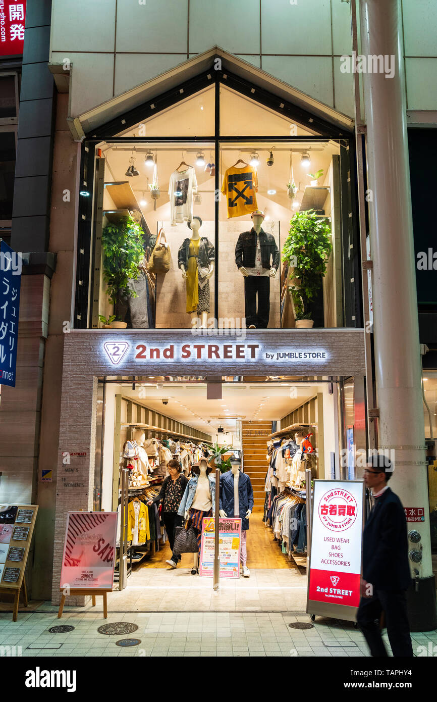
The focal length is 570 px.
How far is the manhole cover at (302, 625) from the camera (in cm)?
588.3
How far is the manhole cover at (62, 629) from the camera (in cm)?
574.2
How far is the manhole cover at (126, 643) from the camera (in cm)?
525.8
